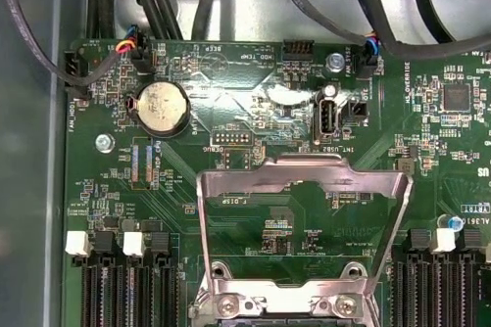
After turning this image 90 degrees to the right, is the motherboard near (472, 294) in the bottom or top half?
bottom
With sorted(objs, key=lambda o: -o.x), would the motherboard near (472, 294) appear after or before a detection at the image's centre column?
before
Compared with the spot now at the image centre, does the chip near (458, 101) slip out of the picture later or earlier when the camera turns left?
earlier
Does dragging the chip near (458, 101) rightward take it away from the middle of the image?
yes
